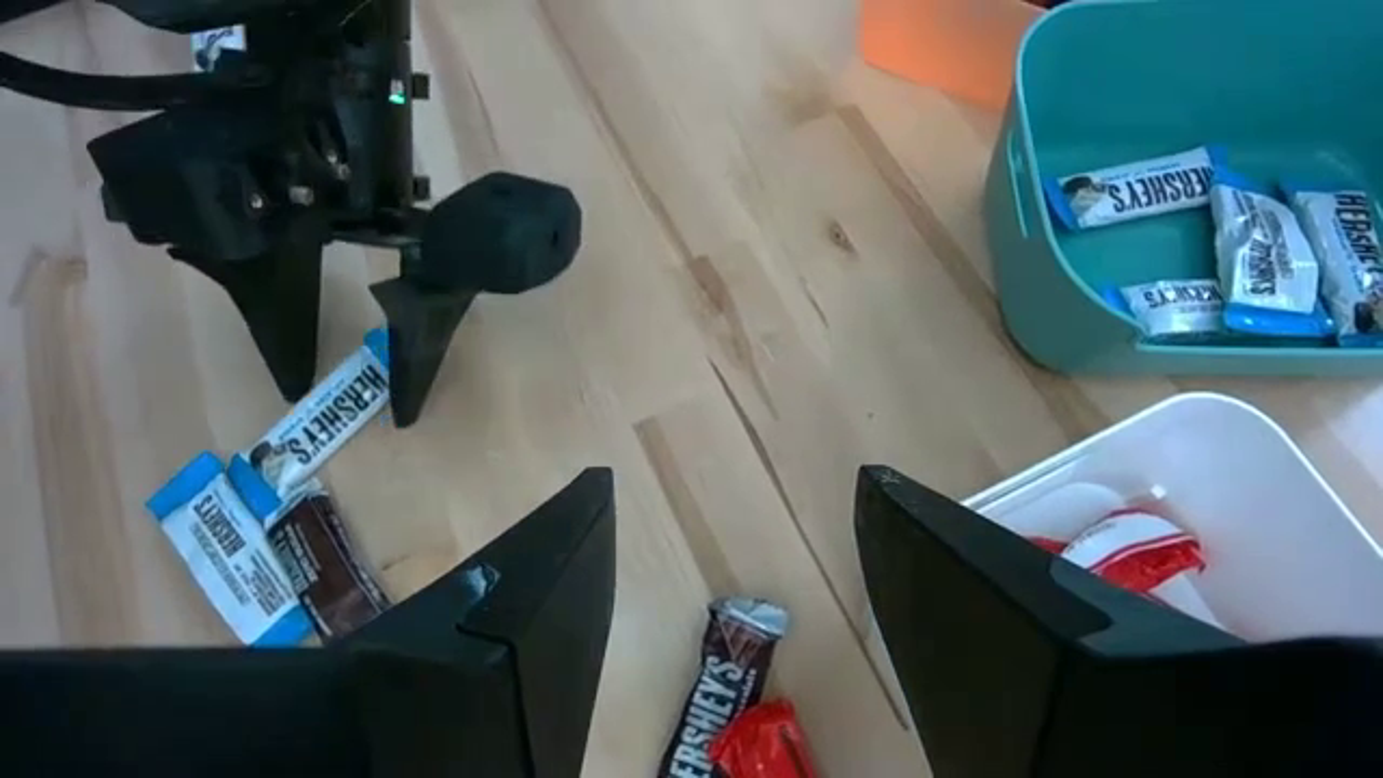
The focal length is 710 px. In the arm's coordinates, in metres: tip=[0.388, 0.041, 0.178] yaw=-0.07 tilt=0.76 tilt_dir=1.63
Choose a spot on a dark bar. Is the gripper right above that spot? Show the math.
Dark bar: pixel (724, 668)
Where the gripper would land: (768, 608)
Gap right in the picture ≈ -0.016 m
Gap up in the picture ≈ -0.022 m
Picture right, in the arm's axes = (cos(yaw), sin(yaw)) = (cos(-0.07), sin(-0.07)) = (0.998, -0.070)
Picture up, in the arm's axes = (-sin(yaw), cos(yaw)) = (0.070, 0.998)
Move = gap right × picture right + gap up × picture up = -0.016 × (0.998, -0.070) + (-0.022) × (0.070, 0.998) = (-0.018, -0.021) m
New position = tip + move = (0.388, 0.041) + (-0.018, -0.021) = (0.370, 0.020) m
Length of the move = √((-0.018)² + (-0.021)²) = 0.028 m
Lined up (within 0.02 m)? 0.028 ≥ 0.02, so no
